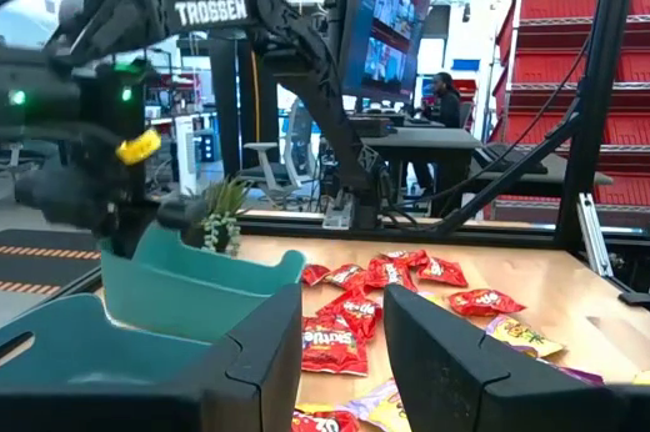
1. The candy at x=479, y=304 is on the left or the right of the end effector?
right
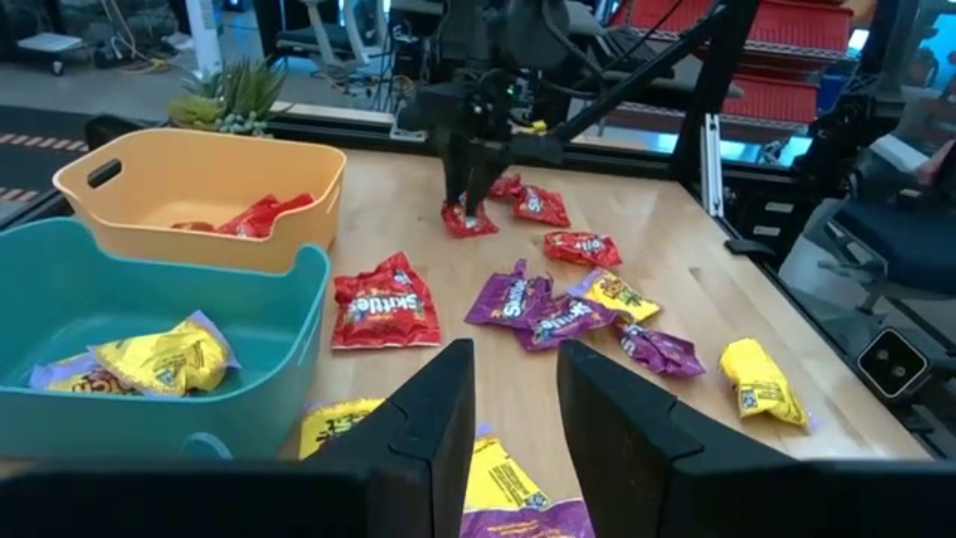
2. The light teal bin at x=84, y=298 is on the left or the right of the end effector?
left
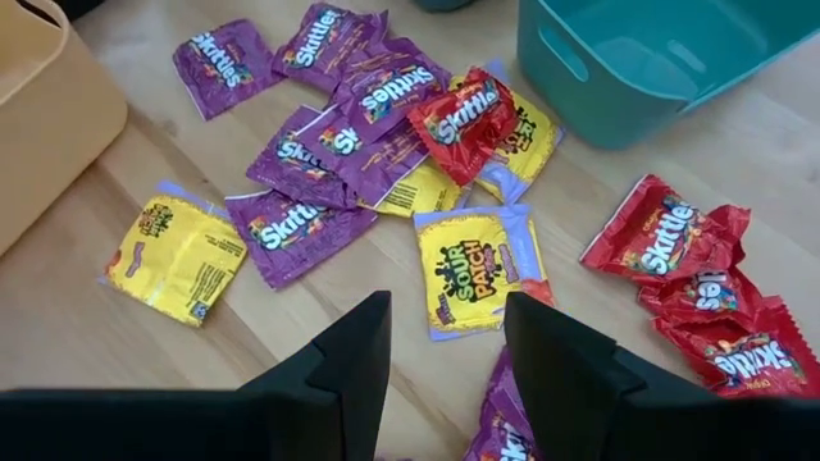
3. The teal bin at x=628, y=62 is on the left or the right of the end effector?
right
